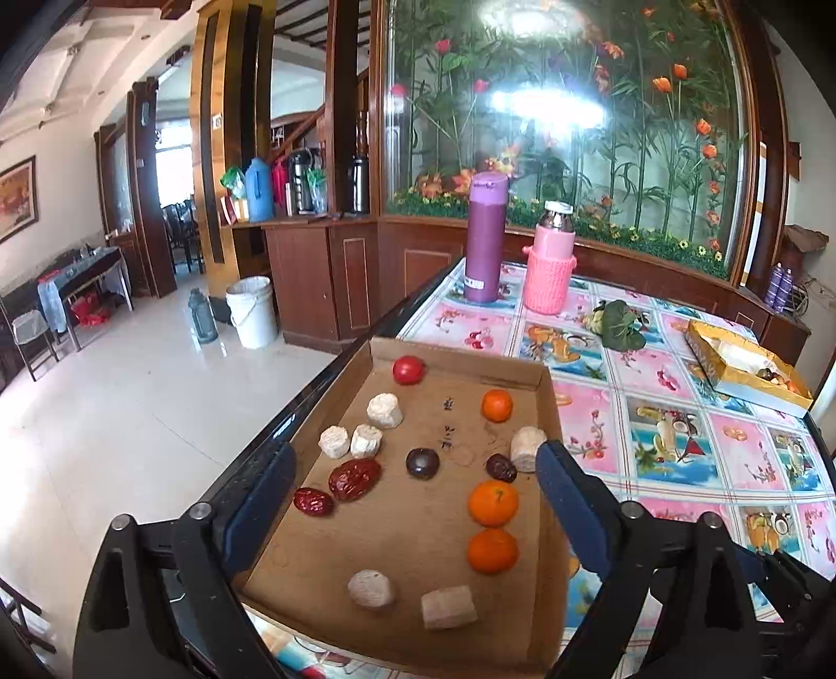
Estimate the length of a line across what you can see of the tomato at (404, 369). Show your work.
Actual size: about 3.4 cm
Opposite edges: (393, 368), (424, 372)
Apparent size = sqrt((424 - 393)^2 + (372 - 368)^2) = 31 px
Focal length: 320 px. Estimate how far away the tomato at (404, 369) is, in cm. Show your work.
Depth = focal length * actual size / apparent size = 320 * 3.4 / 31 = 35.1 cm
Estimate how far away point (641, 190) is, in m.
1.03
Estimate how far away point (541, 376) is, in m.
0.33
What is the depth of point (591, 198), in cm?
113.6
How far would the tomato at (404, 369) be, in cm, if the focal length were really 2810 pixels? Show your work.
Depth = focal length * actual size / apparent size = 2810 * 3.4 / 31 = 308.2 cm
